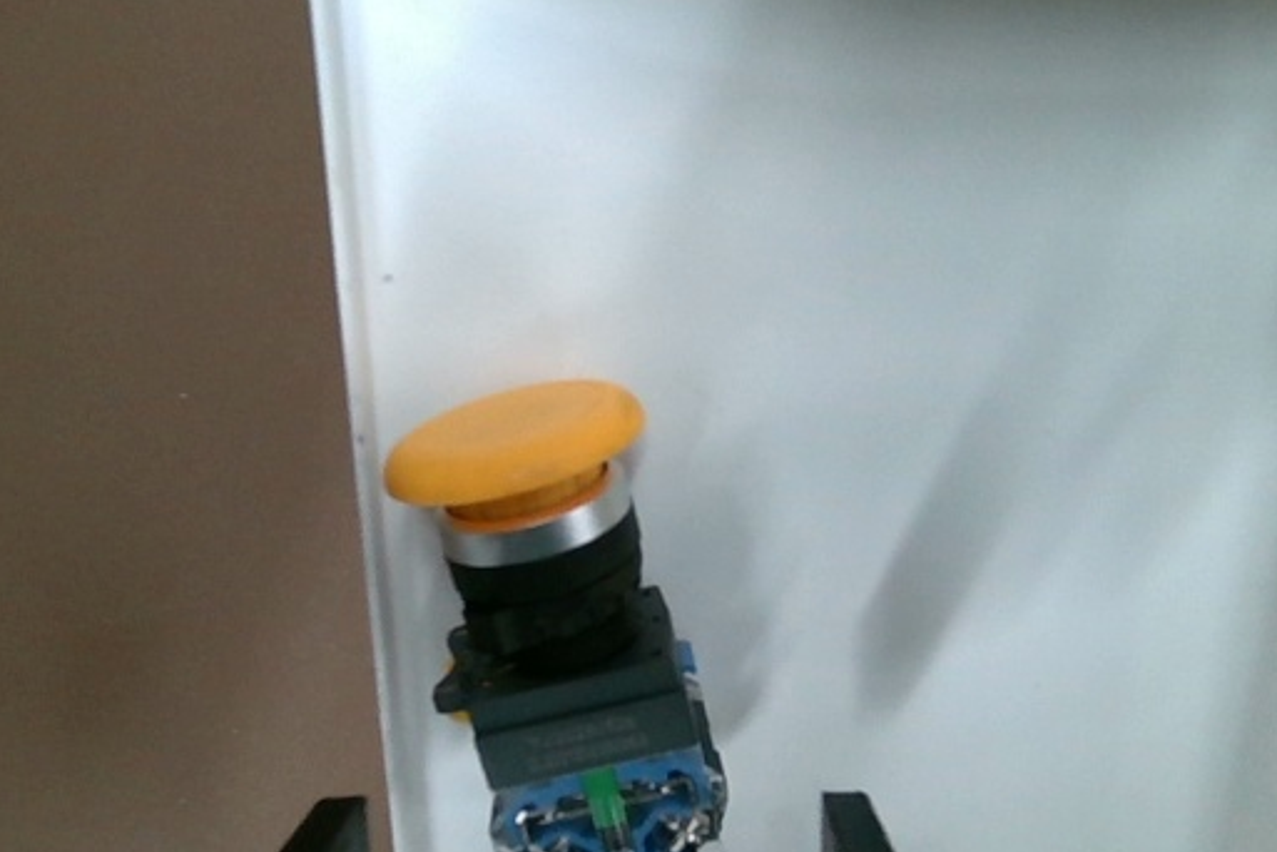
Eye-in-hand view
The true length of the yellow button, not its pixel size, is 0.06 m.
